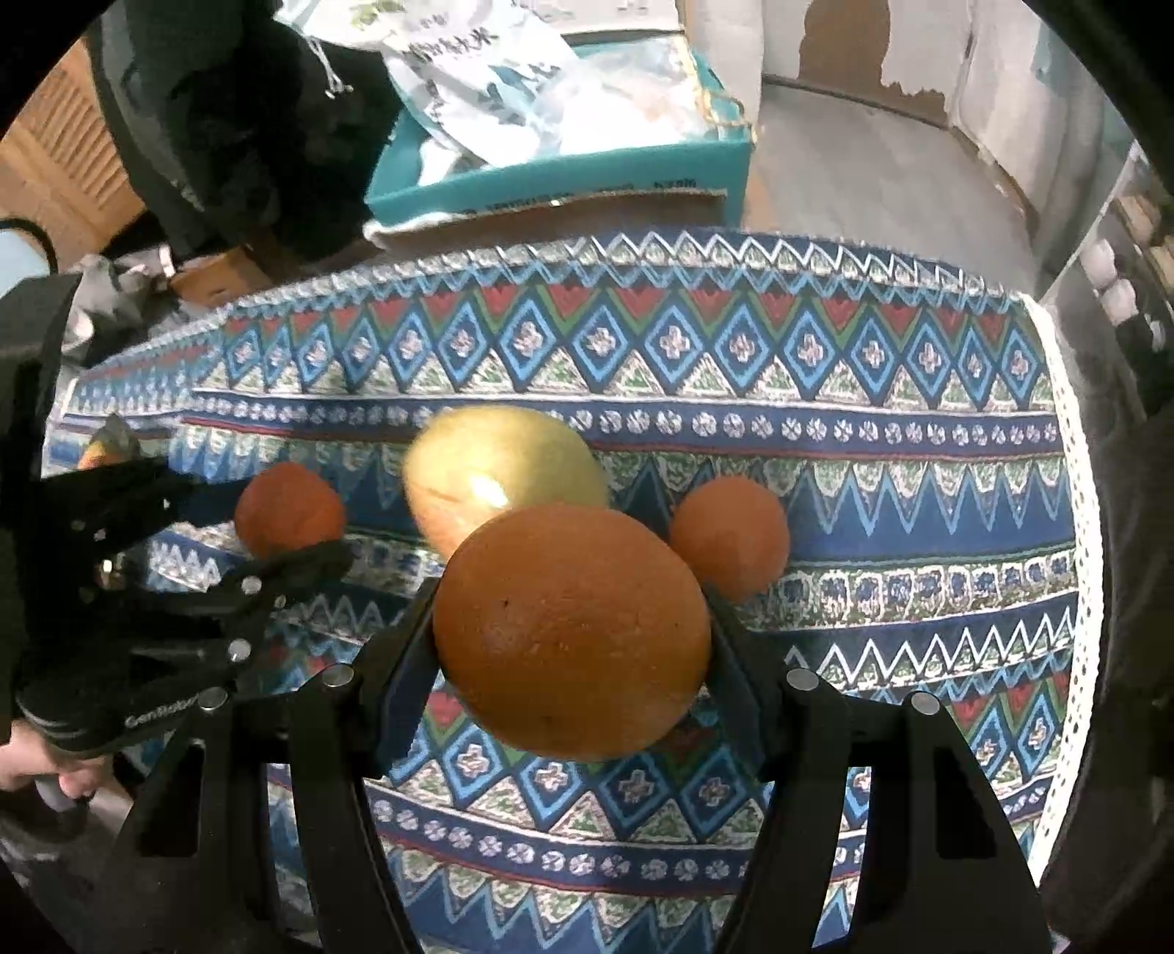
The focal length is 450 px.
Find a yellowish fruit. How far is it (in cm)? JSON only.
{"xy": [483, 461], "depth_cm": 15.5}
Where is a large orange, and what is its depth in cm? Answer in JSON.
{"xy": [569, 624], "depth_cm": 7.7}
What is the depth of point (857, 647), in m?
0.157
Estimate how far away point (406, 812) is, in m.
0.161
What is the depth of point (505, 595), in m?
0.082
